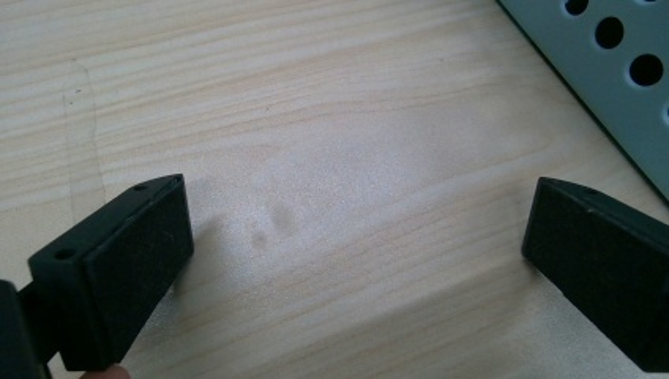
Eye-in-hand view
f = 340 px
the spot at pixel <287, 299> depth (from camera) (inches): 3.6
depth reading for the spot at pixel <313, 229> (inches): 3.9
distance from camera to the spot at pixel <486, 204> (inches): 4.1
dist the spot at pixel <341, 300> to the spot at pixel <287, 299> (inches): 0.6
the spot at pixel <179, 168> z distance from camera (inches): 4.2
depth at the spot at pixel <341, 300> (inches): 3.6
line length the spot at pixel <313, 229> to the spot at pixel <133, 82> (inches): 3.3
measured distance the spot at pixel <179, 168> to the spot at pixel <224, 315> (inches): 1.9
